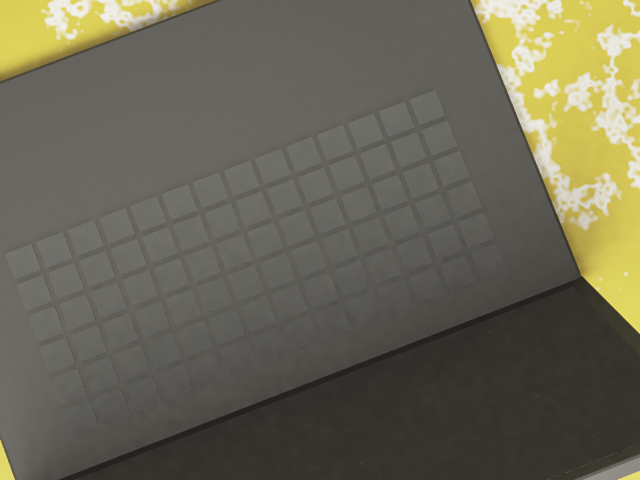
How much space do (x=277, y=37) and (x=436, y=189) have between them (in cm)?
12.7

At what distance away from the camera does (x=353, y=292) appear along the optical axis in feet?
2.894

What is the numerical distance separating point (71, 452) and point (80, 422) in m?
0.018

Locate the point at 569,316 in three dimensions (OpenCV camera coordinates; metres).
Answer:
(0.135, 0.041, 0.840)

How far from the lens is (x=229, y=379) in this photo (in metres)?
0.878

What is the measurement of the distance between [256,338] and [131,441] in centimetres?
9.1

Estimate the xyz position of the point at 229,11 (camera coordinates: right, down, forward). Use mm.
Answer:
(-52, -132, 899)

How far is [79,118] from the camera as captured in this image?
0.893 m

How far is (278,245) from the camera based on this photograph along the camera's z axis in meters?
0.885

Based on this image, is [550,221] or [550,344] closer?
[550,344]

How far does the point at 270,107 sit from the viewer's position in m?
0.894

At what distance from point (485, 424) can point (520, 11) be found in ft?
0.898

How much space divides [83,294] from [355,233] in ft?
0.520

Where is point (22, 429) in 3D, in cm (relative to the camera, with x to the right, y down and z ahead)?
(-16.8, 10.7, 87.5)

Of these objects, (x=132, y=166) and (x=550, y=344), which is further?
(x=132, y=166)

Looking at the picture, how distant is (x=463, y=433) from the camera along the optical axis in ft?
2.487

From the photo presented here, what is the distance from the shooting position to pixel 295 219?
34.89 inches

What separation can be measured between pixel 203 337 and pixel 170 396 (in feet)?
0.125

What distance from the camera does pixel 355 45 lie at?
897mm

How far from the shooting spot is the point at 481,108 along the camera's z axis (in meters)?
0.894

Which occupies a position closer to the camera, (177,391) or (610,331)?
(610,331)
